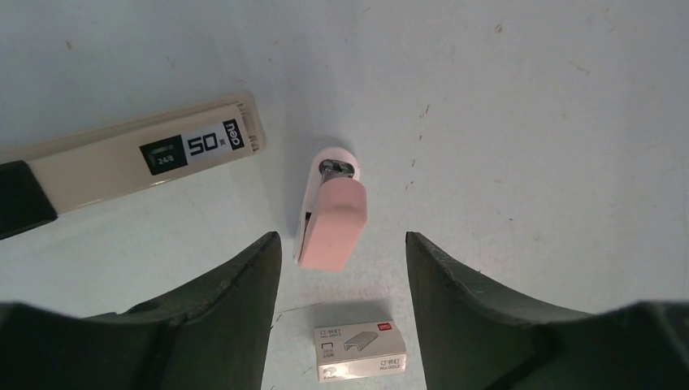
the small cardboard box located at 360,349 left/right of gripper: Right
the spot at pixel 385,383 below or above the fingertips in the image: Below
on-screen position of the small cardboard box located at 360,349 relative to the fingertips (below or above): Below
